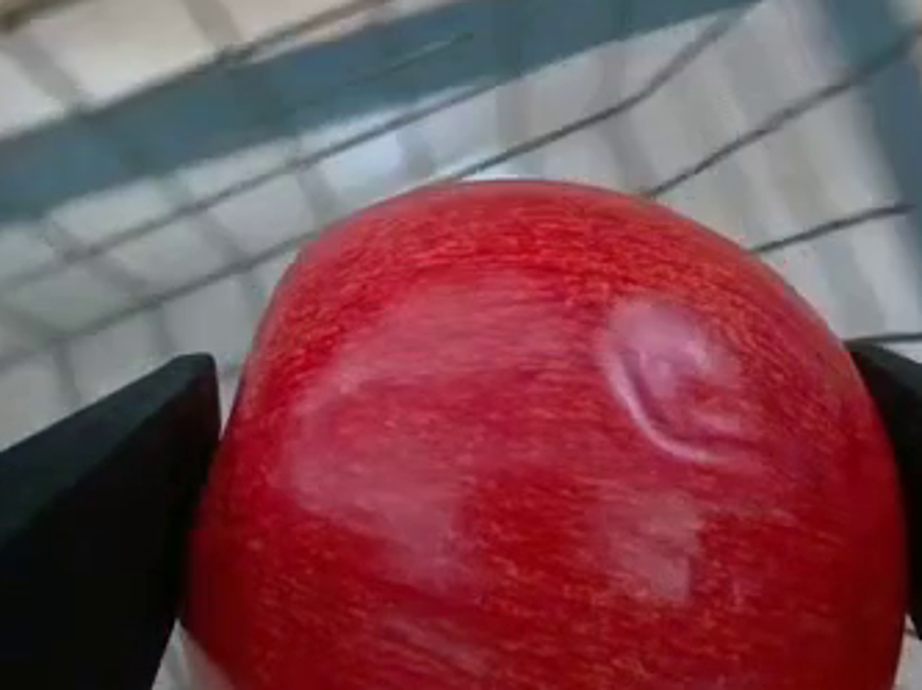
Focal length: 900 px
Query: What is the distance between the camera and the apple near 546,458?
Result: 7.5 cm.
